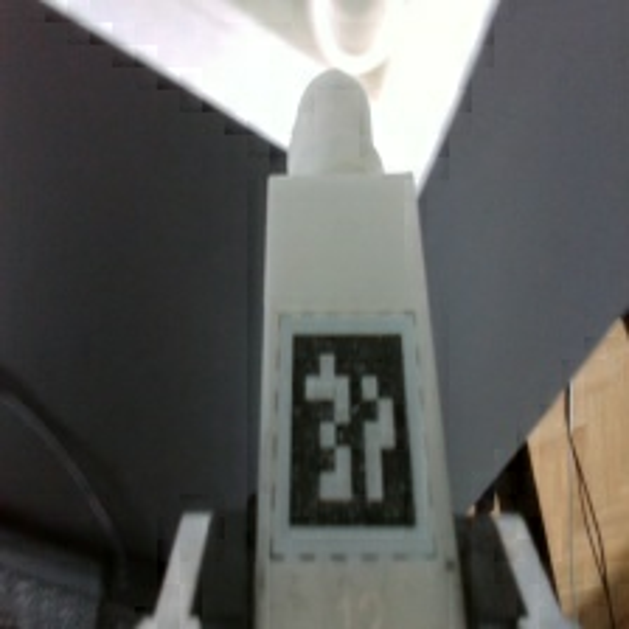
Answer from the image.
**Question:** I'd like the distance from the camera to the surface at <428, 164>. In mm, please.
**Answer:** 222 mm or so.

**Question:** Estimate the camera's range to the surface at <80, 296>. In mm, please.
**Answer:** Maybe 278 mm.

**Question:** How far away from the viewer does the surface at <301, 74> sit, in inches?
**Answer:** About 7.7 in from the camera.

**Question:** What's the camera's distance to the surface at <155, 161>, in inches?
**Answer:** Close to 9.1 in.

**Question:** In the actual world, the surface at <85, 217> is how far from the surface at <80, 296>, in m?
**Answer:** Estimated: 0.041 m.

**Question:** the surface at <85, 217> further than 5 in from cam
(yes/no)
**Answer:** Yes.

